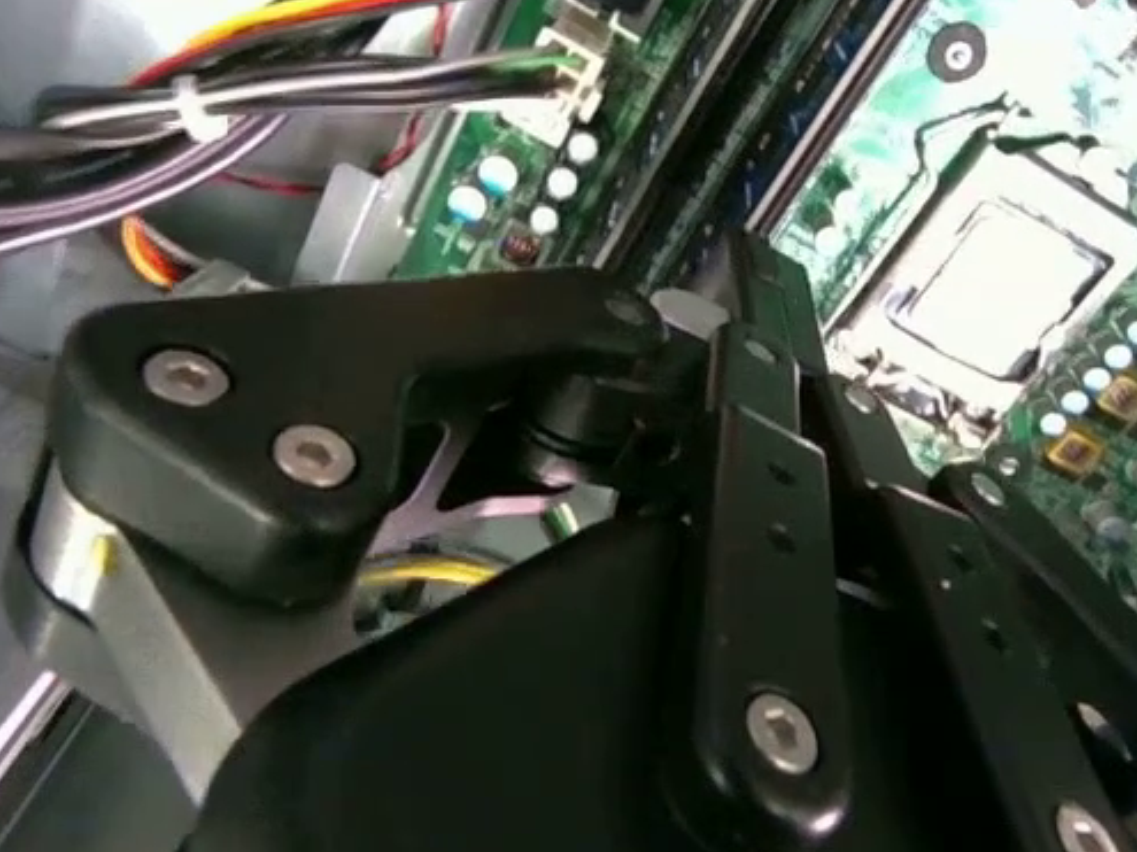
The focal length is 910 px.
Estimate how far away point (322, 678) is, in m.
0.061
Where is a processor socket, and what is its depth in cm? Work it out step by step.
Location: (1016, 253)
Endpoints: (916, 382), (1071, 180)
Size in the image = sqrt((1071 - 916)**2 + (382 - 180)**2) = 255 px
Actual size ~ 5.6 cm
Depth = focal length * actual size / size in the image = 910 * 5.6 / 255 = 20.0 cm
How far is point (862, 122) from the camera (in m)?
0.187
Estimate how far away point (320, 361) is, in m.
0.081
